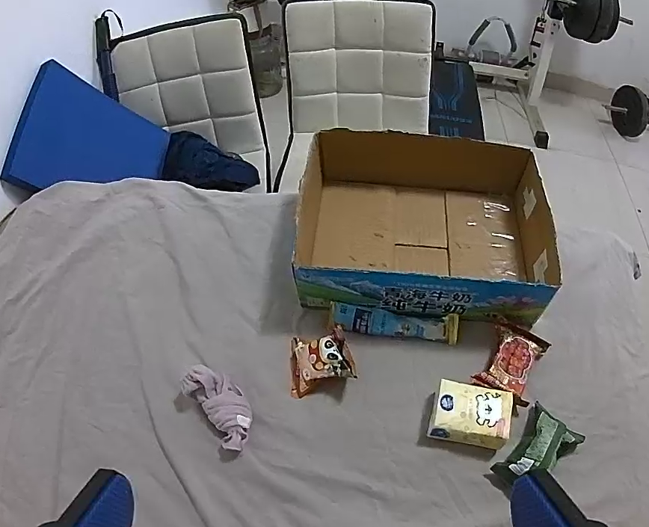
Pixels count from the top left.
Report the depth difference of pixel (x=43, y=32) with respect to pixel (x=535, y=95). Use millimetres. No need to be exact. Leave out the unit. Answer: -1225
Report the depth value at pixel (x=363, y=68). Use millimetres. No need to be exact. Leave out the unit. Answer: 1155
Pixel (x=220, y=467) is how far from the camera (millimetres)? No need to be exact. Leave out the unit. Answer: 489
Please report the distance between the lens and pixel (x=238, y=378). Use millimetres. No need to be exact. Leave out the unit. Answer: 558
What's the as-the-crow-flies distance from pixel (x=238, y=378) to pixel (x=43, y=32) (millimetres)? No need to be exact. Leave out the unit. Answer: 868
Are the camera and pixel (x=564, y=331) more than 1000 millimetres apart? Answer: No
